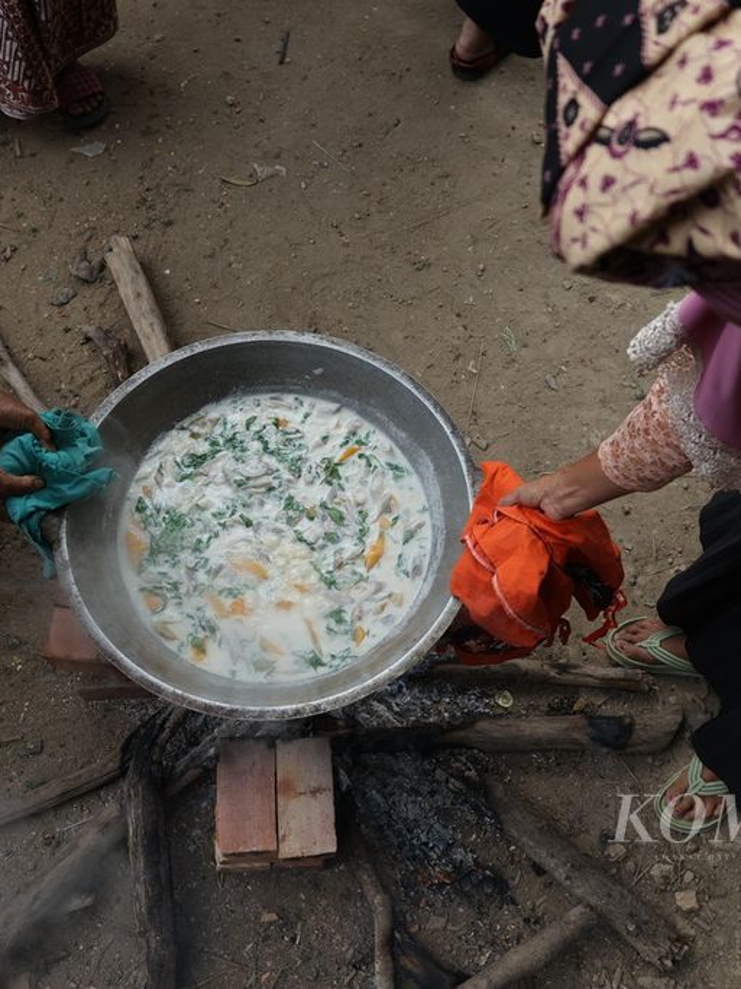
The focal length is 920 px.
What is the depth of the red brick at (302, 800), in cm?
241.2
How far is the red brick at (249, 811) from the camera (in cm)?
240.0
